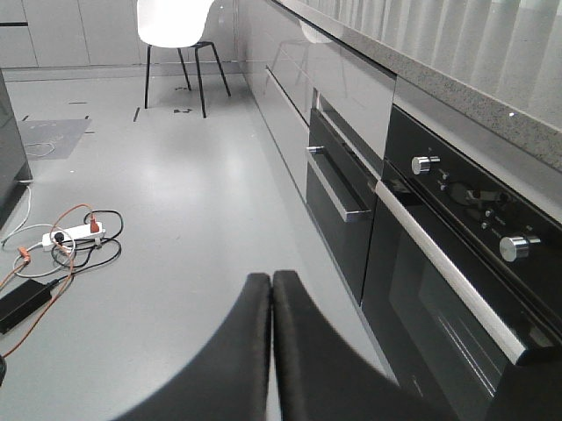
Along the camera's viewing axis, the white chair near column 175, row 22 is 2.8 m out.
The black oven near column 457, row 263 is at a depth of 0.7 m.
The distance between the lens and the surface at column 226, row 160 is 2.3 m.
